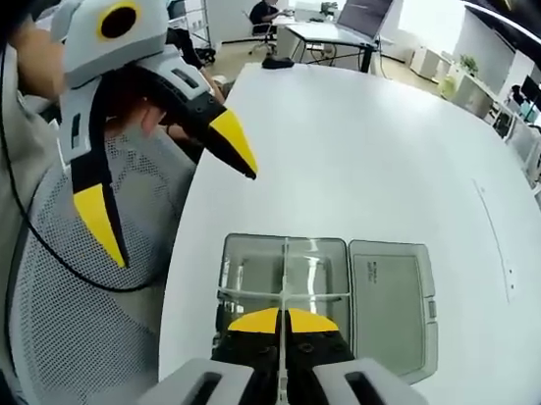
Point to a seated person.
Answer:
[264, 13]

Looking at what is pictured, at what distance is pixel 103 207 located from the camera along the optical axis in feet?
0.276

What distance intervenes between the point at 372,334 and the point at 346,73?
2.342 feet

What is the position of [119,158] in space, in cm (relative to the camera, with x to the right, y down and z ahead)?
(-19.4, -6.1, 21.2)

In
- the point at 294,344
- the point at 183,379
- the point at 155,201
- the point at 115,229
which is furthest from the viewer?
the point at 155,201

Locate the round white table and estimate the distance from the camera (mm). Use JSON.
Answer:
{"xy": [357, 136], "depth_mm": 351}

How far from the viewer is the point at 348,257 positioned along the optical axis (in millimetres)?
189

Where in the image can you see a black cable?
(33, 225)

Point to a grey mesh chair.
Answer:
(74, 322)

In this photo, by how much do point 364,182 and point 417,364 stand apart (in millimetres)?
257

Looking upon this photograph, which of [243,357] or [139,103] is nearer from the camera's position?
[243,357]

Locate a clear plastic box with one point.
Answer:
[240,263]

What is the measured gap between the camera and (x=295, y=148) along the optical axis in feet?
1.076

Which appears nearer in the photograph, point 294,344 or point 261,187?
point 294,344

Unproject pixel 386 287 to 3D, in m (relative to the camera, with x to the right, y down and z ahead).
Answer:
(0.119, 0.086, 0.176)

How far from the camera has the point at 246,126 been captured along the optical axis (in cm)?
36.6

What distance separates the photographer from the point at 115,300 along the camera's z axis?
175 mm

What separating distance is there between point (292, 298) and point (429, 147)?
1.413 feet

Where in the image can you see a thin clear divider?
(284, 269)

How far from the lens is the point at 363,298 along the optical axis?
167mm

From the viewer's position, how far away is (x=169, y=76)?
11.5cm

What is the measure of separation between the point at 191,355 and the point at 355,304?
17.6 cm

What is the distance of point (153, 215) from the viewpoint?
0.254 meters
